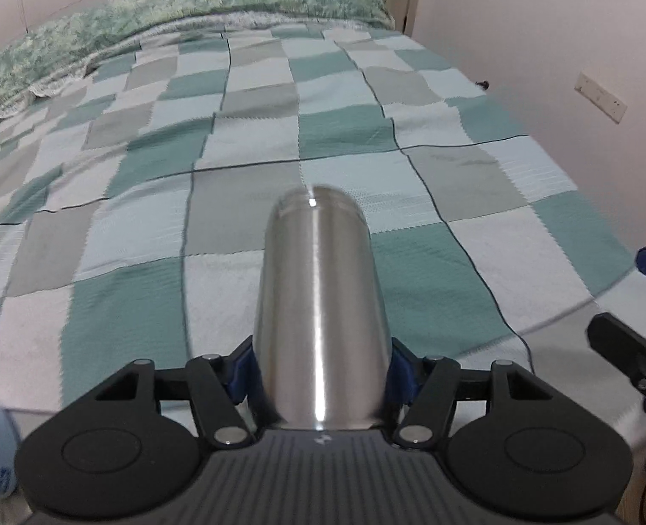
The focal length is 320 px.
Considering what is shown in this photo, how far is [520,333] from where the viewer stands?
17.7 cm

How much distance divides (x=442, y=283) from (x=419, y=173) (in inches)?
4.68

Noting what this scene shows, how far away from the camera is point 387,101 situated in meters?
0.36

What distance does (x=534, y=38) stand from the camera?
0.94 metres

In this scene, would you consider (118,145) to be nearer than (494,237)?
No

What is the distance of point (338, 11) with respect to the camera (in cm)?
63.9

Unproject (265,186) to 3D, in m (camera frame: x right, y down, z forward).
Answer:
(-0.049, -0.064, 0.259)

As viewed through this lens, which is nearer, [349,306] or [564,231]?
[349,306]

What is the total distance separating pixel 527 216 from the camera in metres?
0.24

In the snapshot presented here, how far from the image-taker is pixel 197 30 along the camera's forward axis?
53.8cm

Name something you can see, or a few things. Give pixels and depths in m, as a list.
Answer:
- checked bedspread (157,160): 0.283 m
- plain steel cup (319,303): 0.117 m

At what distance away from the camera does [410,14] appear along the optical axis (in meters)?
1.62

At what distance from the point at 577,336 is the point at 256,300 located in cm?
23.0

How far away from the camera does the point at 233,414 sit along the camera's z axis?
69 mm

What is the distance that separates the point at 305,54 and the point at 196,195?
15.00 inches

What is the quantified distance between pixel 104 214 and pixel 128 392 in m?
0.23

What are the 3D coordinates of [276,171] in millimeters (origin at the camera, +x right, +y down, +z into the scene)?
(-42, -81, 272)

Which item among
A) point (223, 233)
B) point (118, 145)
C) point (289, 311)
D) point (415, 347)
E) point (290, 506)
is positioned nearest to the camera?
point (290, 506)
